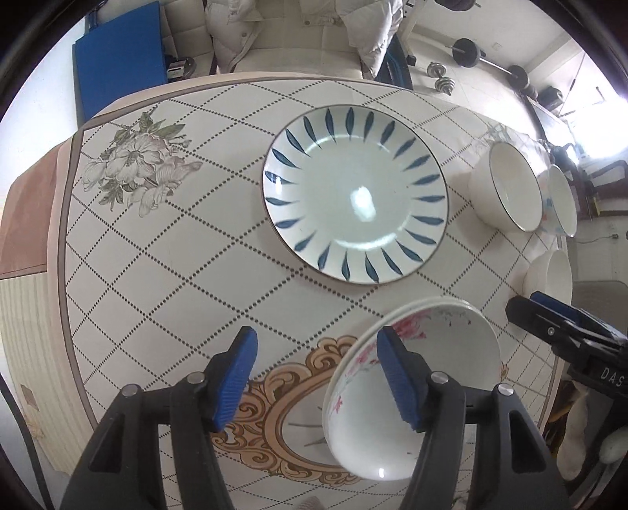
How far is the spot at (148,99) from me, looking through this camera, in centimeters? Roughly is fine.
Close to 20 centimeters.
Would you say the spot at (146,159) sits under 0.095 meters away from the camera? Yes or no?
No.
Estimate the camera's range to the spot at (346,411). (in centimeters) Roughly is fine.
Maybe 19 centimeters.
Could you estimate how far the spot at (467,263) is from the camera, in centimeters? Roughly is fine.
23 centimeters from the camera.
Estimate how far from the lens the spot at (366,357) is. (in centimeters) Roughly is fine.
I'd estimate 18 centimeters.
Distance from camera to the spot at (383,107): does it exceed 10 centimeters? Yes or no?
Yes.
